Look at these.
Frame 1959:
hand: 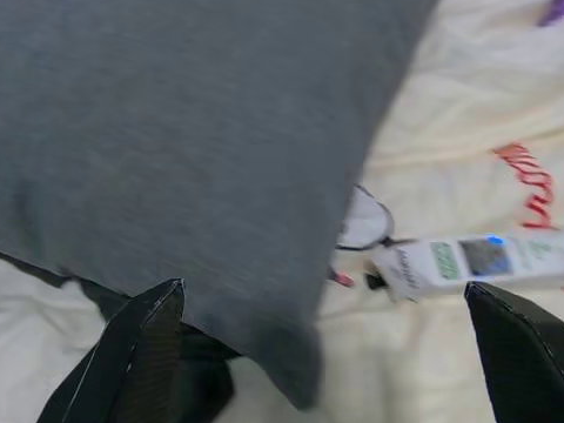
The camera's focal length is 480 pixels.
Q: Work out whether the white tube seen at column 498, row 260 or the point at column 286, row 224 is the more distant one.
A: the white tube seen at column 498, row 260
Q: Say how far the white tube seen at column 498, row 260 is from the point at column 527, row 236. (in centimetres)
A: 2.7 centimeters
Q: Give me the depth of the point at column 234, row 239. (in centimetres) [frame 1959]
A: 18.8 centimeters
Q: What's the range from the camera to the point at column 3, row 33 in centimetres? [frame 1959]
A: 23.6 centimeters
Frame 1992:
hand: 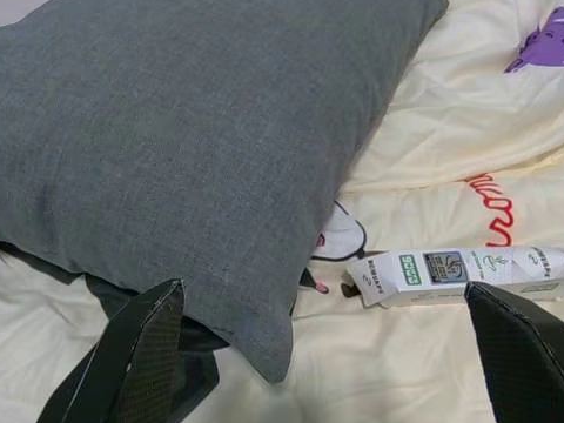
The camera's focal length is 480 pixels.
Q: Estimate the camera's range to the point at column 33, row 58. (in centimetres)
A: 28.5 centimeters
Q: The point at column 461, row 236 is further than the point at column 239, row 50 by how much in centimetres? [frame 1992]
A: 7.5 centimeters
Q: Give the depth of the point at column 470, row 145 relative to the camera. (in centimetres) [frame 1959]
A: 36.1 centimeters
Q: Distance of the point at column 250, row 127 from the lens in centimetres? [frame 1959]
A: 20.6 centimeters
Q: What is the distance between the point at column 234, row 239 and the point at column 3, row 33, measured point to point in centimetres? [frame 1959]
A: 15.9 centimeters
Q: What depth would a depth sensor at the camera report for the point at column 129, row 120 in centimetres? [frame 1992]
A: 24.8 centimeters
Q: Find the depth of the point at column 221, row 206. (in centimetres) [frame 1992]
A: 22.8 centimeters
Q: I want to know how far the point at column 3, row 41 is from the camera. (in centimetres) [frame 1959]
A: 23.3 centimeters
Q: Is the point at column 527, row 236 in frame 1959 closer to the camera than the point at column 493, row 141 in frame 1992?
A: yes
